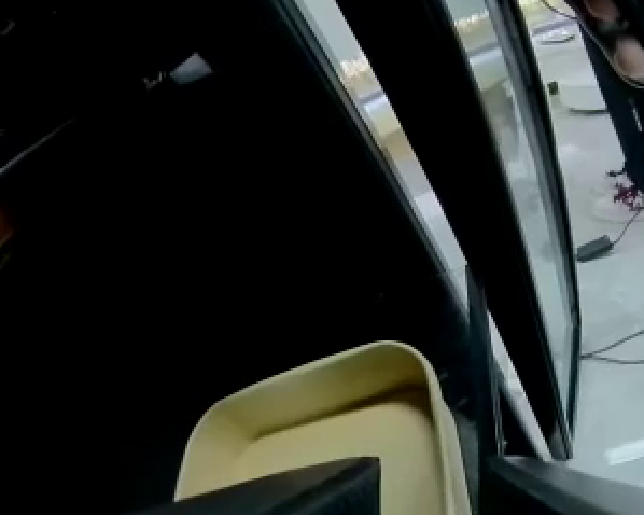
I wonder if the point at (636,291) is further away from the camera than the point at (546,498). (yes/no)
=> Yes
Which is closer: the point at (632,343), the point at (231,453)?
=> The point at (231,453)
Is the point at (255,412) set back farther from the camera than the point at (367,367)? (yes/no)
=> Yes
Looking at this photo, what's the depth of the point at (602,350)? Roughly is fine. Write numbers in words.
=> Eight hundred eighty-three millimetres
